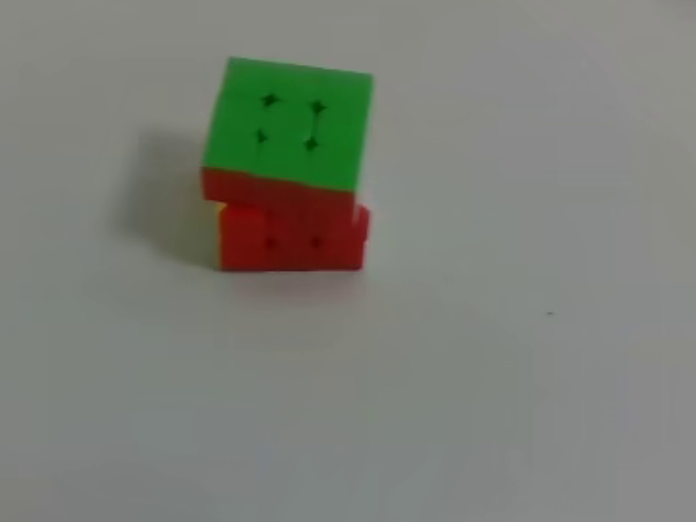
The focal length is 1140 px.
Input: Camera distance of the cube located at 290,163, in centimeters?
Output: About 39.1 centimeters.
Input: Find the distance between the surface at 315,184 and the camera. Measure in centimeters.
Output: About 38.7 centimeters.
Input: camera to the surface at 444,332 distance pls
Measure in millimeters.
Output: About 419 millimeters.
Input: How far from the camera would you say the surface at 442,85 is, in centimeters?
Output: About 48.7 centimeters.
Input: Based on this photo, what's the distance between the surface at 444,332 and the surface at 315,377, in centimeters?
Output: About 5.1 centimeters.
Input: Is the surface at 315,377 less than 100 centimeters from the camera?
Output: Yes.
